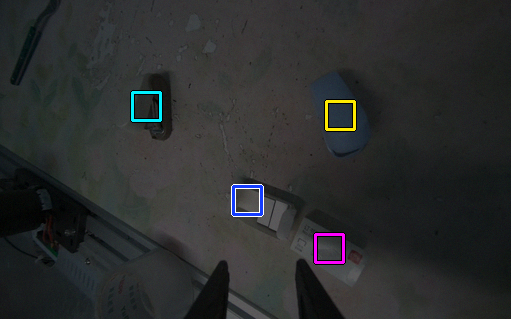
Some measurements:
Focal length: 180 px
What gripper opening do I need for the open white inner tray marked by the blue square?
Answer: Roughly 35 mm
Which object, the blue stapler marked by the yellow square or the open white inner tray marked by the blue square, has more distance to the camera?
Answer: The open white inner tray
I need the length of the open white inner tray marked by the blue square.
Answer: Roughly 62 mm
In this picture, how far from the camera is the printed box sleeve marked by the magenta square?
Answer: Roughly 146 mm
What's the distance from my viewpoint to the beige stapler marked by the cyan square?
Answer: Roughly 187 mm
